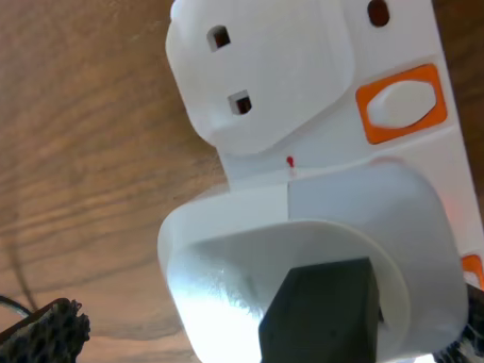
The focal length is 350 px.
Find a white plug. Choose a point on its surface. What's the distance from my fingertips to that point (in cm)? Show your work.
Where the fingertips would meet: pixel (237, 317), depth ~ 9.5 cm
White plug: pixel (261, 56), depth ~ 9.2 cm
Ahead = object depth - fingertip depth = 9.2 - 9.5 = -0.3 cm
Right of the fingertips ~ 0.6 cm
Down from the fingertips ~ -7.0 cm
Total distance = sqrt(ahead**2 + right**2 + down**2) = sqrt((-0.3)**2 + 0.6**2 + (-7.0)**2) = 7.0 cm
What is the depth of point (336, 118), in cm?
9.2
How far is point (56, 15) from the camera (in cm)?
14.0
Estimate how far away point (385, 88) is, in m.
0.088
